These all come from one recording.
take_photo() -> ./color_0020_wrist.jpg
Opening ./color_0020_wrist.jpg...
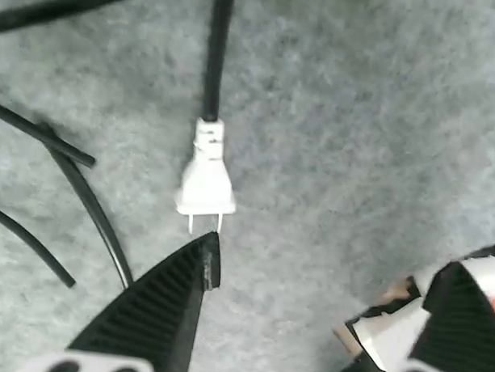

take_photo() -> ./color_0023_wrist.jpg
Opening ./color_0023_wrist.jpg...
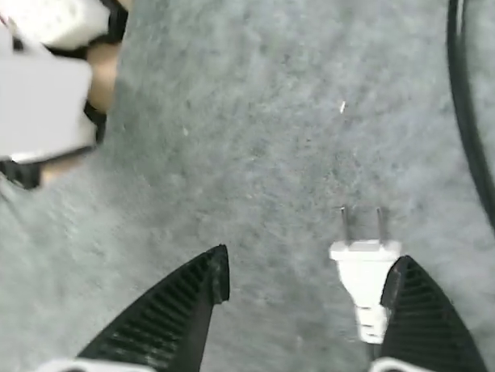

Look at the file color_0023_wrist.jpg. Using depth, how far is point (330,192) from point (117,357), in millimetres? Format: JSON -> {"result_mm": 104}
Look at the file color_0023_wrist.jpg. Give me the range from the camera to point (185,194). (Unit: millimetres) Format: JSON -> {"result_mm": 180}
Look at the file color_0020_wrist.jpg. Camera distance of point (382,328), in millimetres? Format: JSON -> {"result_mm": 241}
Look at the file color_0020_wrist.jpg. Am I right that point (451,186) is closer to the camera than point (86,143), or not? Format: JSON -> {"result": false}
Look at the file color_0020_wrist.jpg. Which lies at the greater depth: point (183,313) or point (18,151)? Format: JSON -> {"result": "point (18,151)"}
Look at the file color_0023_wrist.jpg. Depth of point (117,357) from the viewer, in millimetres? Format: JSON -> {"result_mm": 80}
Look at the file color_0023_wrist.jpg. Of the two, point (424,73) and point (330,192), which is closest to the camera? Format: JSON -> {"result": "point (424,73)"}
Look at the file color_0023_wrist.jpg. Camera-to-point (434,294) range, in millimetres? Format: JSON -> {"result_mm": 102}
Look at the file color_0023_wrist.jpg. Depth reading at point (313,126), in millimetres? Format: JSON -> {"result_mm": 150}
